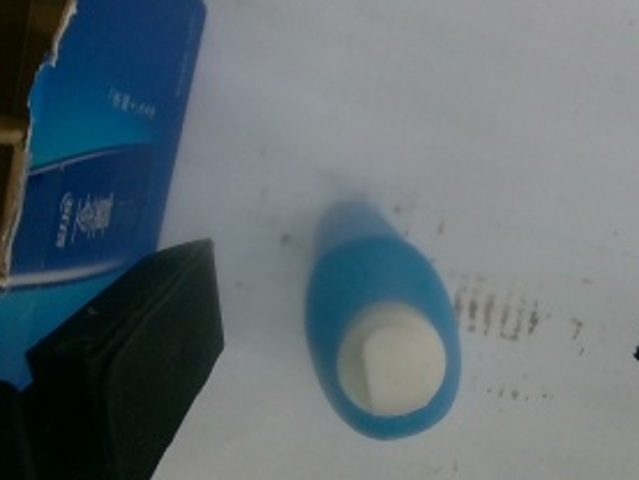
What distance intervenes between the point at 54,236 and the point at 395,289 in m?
0.129

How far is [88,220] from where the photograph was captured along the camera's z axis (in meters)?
0.223

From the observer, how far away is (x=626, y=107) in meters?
0.315

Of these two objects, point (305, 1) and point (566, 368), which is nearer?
point (305, 1)

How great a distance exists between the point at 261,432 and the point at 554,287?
0.226m

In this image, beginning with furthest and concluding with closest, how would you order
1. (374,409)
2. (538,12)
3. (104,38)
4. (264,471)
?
(264,471) > (538,12) > (104,38) > (374,409)

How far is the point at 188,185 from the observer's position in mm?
329

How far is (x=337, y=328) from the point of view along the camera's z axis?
154 millimetres

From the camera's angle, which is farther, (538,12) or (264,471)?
(264,471)

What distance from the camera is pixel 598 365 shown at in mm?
341

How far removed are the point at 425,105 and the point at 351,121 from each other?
0.049 metres

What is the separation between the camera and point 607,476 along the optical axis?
352 millimetres

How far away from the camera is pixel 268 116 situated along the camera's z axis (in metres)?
0.322

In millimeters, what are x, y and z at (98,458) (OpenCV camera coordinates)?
(-27, 27, 67)

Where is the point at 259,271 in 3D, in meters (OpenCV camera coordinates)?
(-0.038, 0.020, 0.336)

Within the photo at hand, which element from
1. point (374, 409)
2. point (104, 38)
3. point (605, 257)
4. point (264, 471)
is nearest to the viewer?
point (374, 409)

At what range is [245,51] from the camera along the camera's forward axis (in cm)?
31.7

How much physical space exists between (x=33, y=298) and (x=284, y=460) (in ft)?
0.726

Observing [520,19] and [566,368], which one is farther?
[566,368]

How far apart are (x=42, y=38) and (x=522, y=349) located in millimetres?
364

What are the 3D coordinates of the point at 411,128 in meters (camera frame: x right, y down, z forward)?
(0.061, -0.073, 0.321)

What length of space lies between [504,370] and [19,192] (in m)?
0.303

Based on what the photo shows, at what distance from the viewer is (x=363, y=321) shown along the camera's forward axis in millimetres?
147
